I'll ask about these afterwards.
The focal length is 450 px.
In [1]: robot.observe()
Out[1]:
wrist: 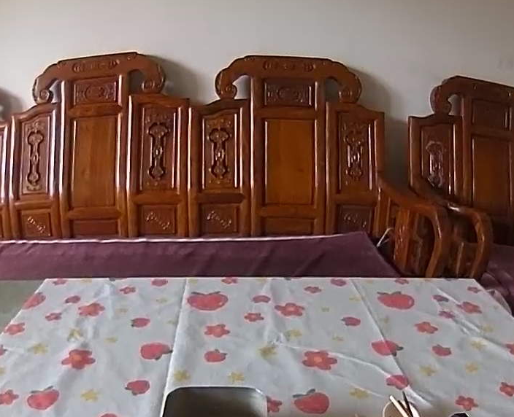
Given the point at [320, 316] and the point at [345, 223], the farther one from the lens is the point at [345, 223].
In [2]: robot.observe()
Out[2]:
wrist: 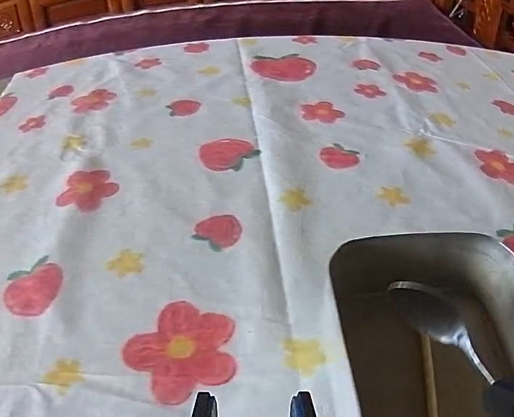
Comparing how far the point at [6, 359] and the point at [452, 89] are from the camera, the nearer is the point at [6, 359].
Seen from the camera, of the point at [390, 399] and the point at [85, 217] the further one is the point at [85, 217].
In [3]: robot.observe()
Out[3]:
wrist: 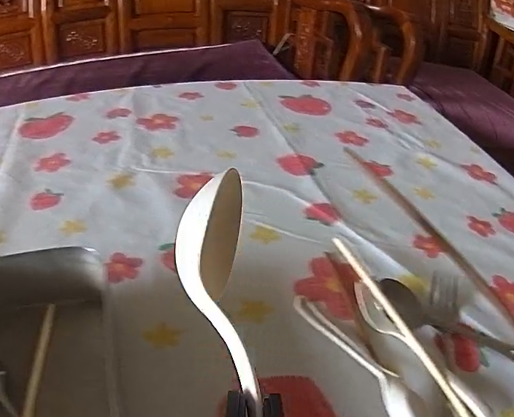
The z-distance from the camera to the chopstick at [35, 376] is 0.27 meters.
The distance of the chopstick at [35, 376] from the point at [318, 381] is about 0.20 meters.
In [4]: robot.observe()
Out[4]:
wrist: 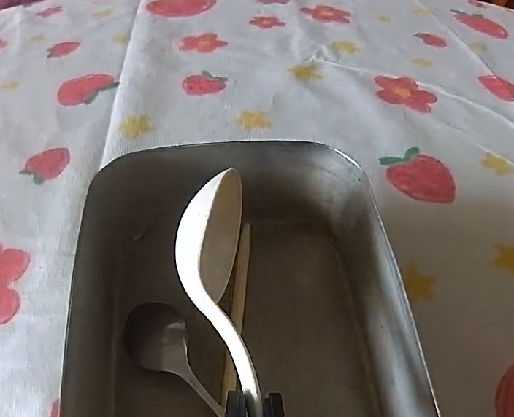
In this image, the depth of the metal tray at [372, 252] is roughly 0.19 meters.
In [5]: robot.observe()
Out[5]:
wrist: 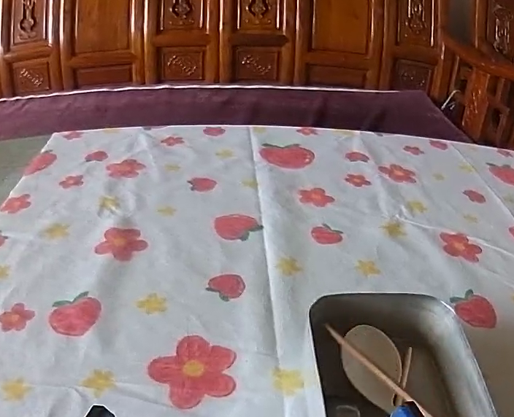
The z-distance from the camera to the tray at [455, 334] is 0.32 meters.
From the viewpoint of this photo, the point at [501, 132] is 0.98 meters away.
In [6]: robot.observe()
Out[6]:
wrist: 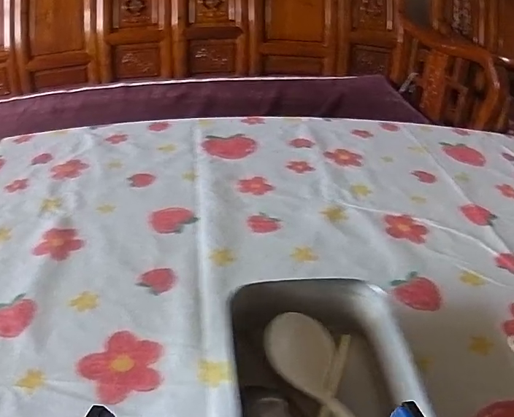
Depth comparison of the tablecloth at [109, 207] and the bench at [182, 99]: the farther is the bench.
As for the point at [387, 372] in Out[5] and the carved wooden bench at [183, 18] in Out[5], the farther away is the carved wooden bench at [183, 18] in Out[5].
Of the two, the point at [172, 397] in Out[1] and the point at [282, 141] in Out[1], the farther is the point at [282, 141] in Out[1].
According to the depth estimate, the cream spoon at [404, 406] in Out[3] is 0.26 meters from the camera.
